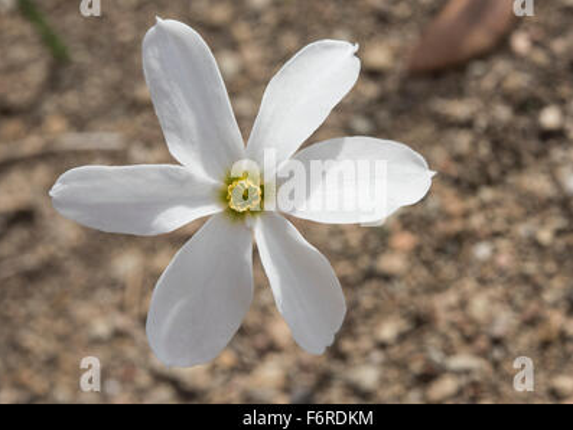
Q1. How much distance lies between the small stone at pixel (465, 364) and the white flower at pixel (210, 189), point to point? Use meters. Roughly is fine. Reply in plain English.
A1. Looks like 0.04m.

Q2. narrower than 0.02m, the white flower at pixel (210, 189)? Return a boolean.
A2. false

Q3. Depth-wise, which is further back, the small stone at pixel (465, 364) or the white petal at pixel (133, 198)? Reply in plain English.
A3. My answer is the small stone.

